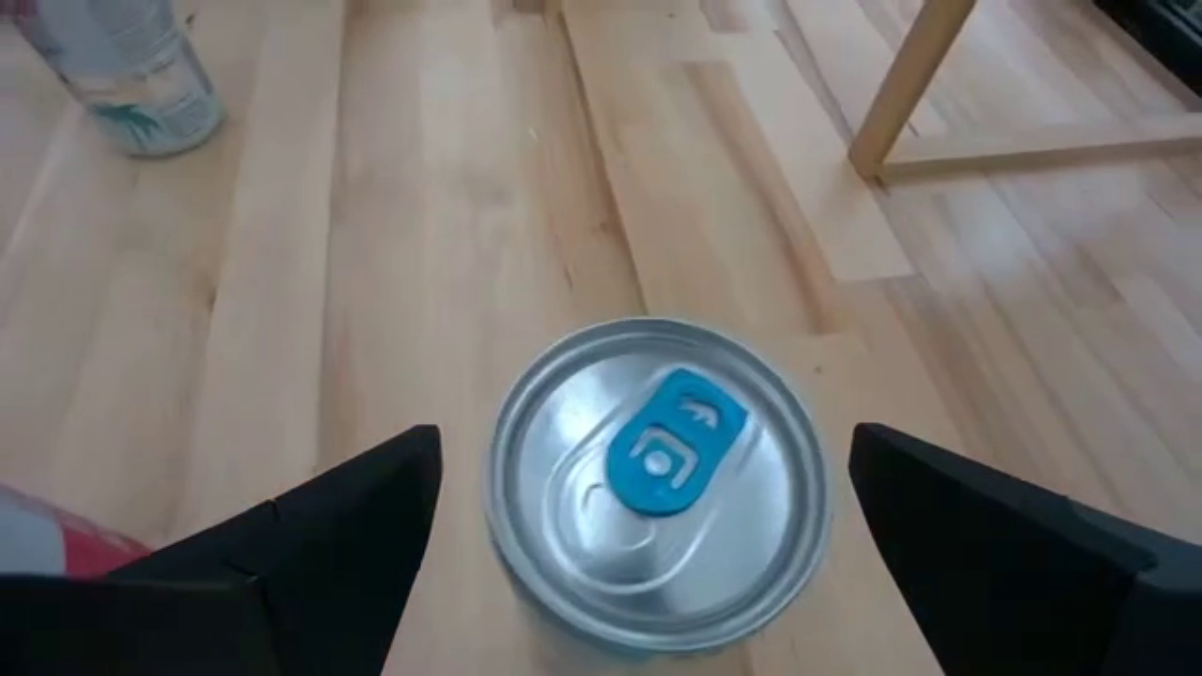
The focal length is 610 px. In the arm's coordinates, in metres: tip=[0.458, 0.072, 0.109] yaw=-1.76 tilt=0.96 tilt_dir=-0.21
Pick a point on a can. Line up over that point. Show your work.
Can: at (658, 489)
Spot straight below the gripper: (654, 445)
Error right in the picture: about -0.002 m
Error up in the picture: about -0.014 m
Picture right, in the arm's axes = (cos(yaw), sin(yaw)) = (cos(-1.76), sin(-1.76)) = (-0.188, -0.982)
Picture up, in the arm's axes = (-sin(yaw), cos(yaw)) = (0.982, -0.188)
Move = error right * picture right + error up * picture up = -0.002 * (-0.188, -0.982) + (-0.014) * (0.982, -0.188) = (-0.013, 0.005) m
Goal = tip + move = (0.458, 0.072) + (-0.013, 0.005) = (0.445, 0.077) m
Distance to move = sqrt((-0.013)^2 + 0.005^2) = 0.014 m
Already lined up (within 0.02 m)? 0.014 < 0.02, so yes
